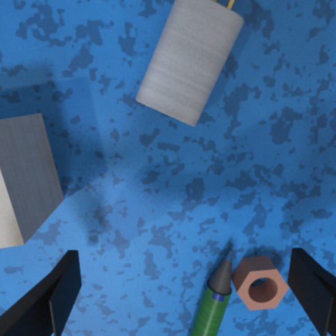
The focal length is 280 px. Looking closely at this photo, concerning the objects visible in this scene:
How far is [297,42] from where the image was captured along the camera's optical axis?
13.5 centimetres

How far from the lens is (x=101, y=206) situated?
0.500 feet

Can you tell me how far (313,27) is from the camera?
133mm

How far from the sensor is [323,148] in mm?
149

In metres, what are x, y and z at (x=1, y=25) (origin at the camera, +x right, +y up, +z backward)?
(-0.077, 0.066, -0.127)

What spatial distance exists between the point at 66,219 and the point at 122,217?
3.1 centimetres

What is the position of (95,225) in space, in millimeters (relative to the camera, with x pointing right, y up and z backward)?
(-41, -32, -155)

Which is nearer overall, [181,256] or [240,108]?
[240,108]

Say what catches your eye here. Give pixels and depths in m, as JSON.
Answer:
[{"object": "nut", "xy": [263, 291], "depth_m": 0.164}, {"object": "plug", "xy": [189, 58], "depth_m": 0.105}, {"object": "marker", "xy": [214, 300], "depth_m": 0.154}]

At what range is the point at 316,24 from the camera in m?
0.133

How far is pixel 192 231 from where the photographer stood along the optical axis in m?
0.158

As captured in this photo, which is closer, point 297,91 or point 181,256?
point 297,91

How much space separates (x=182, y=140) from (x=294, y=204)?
7.4 cm

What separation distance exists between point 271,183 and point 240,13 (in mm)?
88

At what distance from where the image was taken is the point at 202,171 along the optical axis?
149 millimetres

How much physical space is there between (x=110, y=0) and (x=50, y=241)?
0.423ft

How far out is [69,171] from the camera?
146 millimetres
